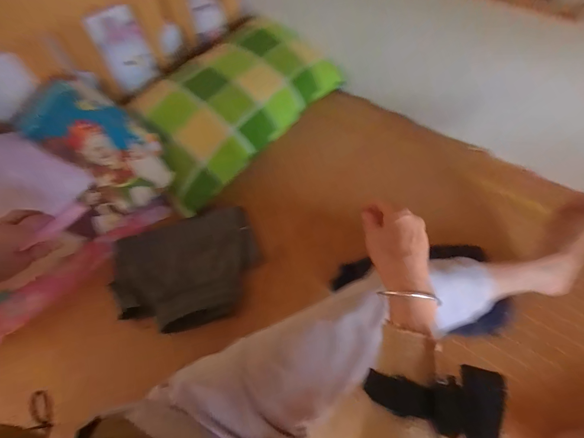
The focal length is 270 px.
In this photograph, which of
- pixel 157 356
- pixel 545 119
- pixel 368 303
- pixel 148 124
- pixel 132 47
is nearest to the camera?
pixel 368 303

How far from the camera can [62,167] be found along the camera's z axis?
21.54 inches

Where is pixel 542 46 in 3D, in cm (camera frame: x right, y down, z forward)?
(81.5, -56.0, 86.2)

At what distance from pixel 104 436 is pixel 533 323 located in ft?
2.575

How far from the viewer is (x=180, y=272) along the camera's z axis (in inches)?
22.36

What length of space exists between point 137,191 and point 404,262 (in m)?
0.571

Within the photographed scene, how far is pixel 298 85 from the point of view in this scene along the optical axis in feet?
2.722

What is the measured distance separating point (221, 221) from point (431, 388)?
528 mm

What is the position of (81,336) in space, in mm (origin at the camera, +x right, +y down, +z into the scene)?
(-430, 239, 540)

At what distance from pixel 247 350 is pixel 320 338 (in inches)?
4.13

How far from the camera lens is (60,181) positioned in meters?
0.537

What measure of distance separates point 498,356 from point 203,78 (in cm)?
97.6

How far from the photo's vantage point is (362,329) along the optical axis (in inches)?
13.94

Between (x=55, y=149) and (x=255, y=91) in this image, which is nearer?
(x=55, y=149)

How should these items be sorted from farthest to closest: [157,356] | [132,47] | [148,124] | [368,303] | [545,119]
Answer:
[545,119]
[132,47]
[148,124]
[157,356]
[368,303]

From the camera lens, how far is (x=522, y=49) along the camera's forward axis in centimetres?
85.7

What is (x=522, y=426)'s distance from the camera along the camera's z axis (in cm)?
46.5

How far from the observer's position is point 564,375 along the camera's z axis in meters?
0.513

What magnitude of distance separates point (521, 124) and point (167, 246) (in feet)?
4.437

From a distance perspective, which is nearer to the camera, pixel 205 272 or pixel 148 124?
pixel 205 272

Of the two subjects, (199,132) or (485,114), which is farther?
(485,114)

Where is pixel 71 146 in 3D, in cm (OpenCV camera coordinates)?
(-46.7, -15.4, 56.2)

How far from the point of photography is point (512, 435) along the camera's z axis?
0.458m
